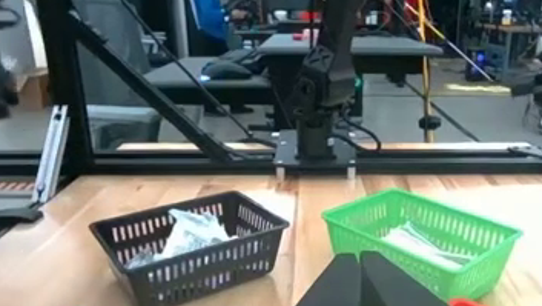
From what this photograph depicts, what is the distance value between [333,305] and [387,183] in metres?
0.666

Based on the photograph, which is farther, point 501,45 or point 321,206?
point 501,45

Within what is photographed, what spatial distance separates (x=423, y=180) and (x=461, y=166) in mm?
77

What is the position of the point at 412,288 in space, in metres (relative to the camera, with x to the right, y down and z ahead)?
(0.024, 0.023, 0.081)

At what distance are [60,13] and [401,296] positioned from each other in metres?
0.753

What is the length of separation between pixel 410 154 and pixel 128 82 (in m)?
0.457

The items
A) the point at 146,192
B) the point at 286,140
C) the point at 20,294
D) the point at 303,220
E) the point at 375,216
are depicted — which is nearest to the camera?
the point at 20,294

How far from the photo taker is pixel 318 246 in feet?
1.750

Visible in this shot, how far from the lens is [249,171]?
78.5cm

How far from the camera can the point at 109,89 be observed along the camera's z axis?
1.506 meters

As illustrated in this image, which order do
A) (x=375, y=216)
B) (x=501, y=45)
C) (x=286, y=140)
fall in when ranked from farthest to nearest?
(x=501, y=45)
(x=286, y=140)
(x=375, y=216)

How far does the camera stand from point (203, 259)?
1.414 feet

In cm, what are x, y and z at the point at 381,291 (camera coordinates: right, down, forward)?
(1.9, 2.3, 8.2)

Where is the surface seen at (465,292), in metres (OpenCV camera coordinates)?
(0.162, 0.116, 0.393)

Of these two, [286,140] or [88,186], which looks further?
[286,140]

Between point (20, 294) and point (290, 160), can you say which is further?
point (290, 160)

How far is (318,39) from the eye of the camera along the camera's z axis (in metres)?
0.705

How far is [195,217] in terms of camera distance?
1.596ft

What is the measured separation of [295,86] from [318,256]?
0.308 meters

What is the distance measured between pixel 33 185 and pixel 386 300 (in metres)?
0.754

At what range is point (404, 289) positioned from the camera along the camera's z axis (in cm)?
8.1

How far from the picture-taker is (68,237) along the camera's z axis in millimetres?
579

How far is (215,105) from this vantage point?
3.893 feet
